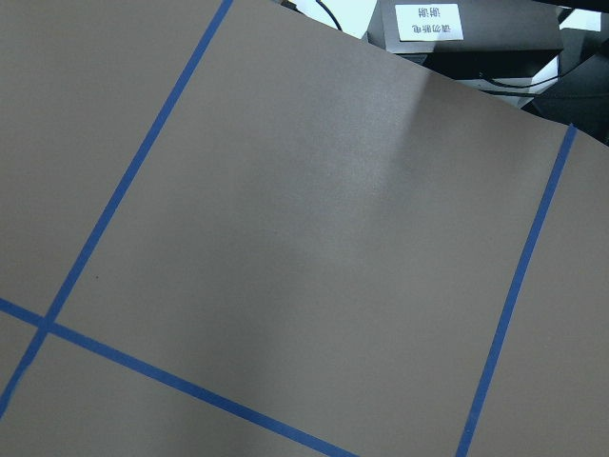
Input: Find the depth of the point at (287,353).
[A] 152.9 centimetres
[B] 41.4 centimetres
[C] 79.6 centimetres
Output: B
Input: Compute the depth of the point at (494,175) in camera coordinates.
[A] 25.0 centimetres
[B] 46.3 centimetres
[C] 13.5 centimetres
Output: B
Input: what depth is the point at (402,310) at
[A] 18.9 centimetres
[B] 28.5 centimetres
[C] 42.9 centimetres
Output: C
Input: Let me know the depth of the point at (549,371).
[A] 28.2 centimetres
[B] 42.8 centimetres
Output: B
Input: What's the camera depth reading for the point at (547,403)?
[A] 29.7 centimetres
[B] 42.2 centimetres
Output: B
